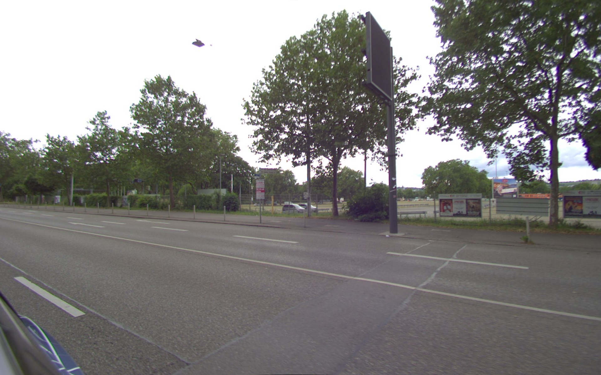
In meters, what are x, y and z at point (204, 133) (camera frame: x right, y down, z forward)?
(-8.53, -4.83, 29.22)

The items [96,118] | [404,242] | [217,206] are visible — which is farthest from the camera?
[96,118]

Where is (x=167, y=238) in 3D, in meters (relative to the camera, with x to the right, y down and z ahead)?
(-4.57, 1.80, 11.10)

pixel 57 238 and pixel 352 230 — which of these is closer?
pixel 57 238

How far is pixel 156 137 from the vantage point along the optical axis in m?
27.8

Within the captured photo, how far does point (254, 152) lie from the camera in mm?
18663

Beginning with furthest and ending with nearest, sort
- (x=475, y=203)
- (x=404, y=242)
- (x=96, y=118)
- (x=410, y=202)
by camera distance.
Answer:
(x=96, y=118) → (x=410, y=202) → (x=475, y=203) → (x=404, y=242)

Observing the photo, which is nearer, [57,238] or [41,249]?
[41,249]

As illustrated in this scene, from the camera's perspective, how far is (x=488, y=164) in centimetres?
1669

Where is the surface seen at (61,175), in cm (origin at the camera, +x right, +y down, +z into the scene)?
(-3177, -140, 4234)

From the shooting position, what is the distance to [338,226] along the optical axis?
51.5 feet

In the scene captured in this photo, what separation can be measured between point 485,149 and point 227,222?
51.0 ft

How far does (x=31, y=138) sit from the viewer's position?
55634 mm

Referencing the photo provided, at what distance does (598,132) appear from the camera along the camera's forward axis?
36.9 feet

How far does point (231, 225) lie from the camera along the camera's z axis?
17753 mm

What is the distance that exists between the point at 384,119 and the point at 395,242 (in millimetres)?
7625

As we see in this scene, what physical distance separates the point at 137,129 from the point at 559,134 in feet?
100

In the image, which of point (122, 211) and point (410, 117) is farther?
point (122, 211)

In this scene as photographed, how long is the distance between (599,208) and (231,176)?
41.5m

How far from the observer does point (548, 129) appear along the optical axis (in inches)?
543

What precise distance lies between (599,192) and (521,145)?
11.3 feet

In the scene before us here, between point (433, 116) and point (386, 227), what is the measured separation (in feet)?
18.4

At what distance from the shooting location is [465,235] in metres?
12.3
